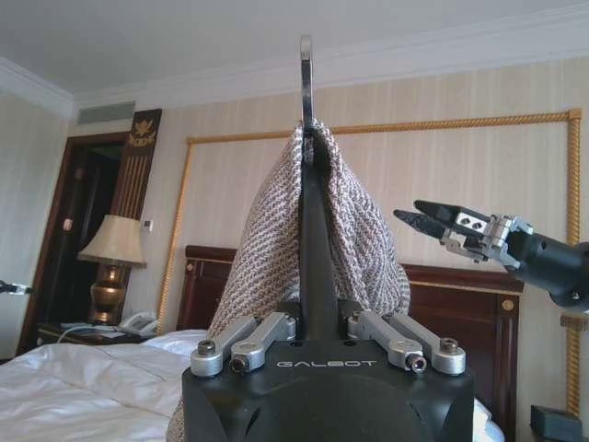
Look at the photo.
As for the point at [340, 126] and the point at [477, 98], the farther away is the point at [340, 126].
